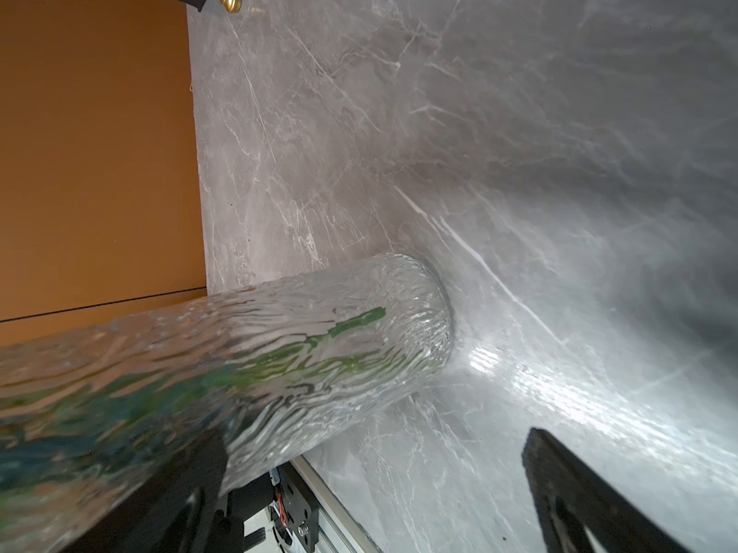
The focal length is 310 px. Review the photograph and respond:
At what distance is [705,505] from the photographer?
0.365ft

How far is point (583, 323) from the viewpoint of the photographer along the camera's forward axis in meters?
0.132

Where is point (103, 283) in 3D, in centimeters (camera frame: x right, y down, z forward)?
(-42.7, 1.0, 50.6)

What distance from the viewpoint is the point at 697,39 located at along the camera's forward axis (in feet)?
0.317

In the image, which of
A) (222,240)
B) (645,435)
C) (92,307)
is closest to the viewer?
(645,435)

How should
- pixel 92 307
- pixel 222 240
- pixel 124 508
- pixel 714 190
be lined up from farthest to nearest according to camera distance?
pixel 92 307 > pixel 222 240 > pixel 714 190 > pixel 124 508

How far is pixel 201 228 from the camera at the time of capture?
573 mm

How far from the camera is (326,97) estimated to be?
240mm

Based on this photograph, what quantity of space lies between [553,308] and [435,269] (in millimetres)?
66

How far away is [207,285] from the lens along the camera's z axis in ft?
1.813

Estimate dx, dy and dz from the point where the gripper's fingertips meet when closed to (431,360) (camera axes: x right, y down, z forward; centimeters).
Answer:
(3.2, -0.6, 7.5)

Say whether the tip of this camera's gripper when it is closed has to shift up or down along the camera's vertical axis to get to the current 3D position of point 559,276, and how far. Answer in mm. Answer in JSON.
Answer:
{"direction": "up", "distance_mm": 49}

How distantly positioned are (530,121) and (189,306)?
0.538 feet

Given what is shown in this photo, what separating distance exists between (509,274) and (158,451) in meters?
0.152

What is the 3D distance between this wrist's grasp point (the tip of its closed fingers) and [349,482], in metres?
0.232

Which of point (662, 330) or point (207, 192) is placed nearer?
point (662, 330)

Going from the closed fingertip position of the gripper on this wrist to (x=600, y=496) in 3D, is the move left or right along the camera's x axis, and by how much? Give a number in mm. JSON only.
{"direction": "right", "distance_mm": 48}

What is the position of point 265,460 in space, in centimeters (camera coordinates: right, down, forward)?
(-3.8, 6.2, 11.5)

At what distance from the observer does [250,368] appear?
113 mm

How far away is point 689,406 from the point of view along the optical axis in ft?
0.363

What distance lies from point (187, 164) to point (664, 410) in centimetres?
63.3

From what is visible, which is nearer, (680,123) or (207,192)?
(680,123)

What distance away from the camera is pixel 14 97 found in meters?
0.398

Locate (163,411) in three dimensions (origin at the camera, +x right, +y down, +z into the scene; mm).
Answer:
(-62, 38, 95)

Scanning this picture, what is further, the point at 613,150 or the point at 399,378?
the point at 399,378

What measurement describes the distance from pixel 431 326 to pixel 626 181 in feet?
0.337

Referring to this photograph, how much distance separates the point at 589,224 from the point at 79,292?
655mm
